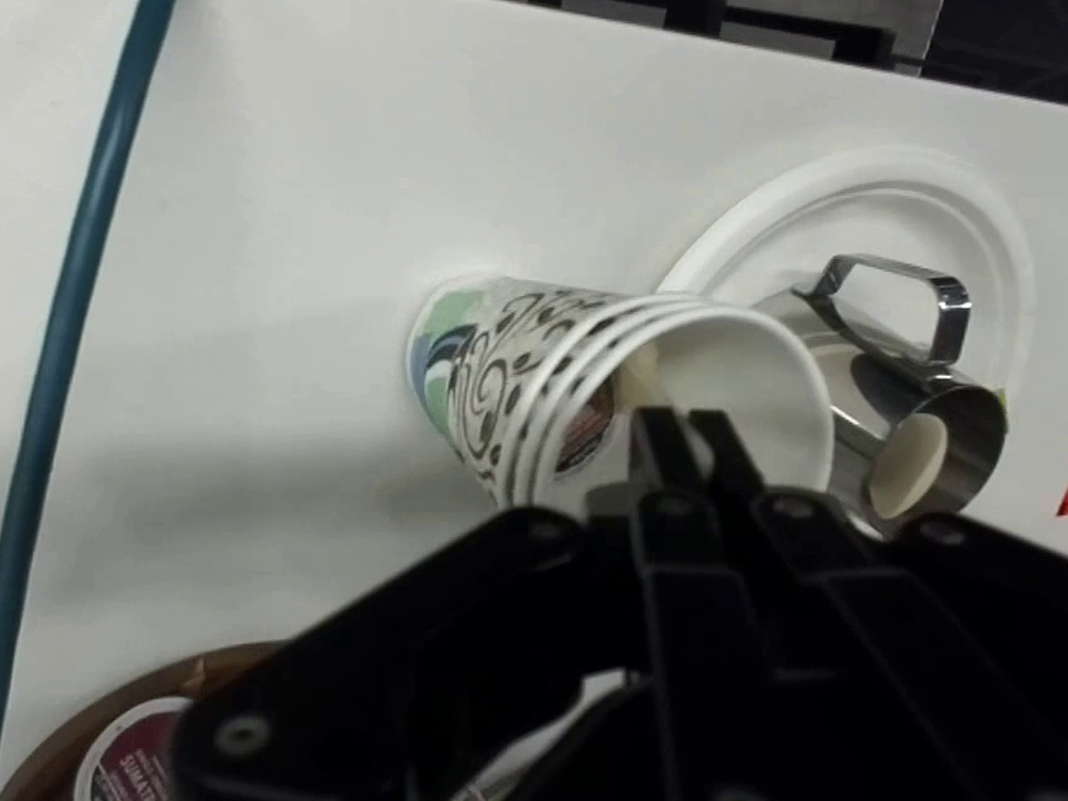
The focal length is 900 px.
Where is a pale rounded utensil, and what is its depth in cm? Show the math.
Pixel: (910, 462)
Opposite edges: (874, 509), (940, 419)
Size in pixels = √((940 - 874)² + (509 - 419)²) = 112 px
Actual size ≈ 3.6 cm
Distance from the camera = focal length × actual size / size in pixels = 900 × 3.6 / 112 = 28.9 cm
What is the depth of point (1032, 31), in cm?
145.2
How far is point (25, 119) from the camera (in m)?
0.253
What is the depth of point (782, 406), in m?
0.238
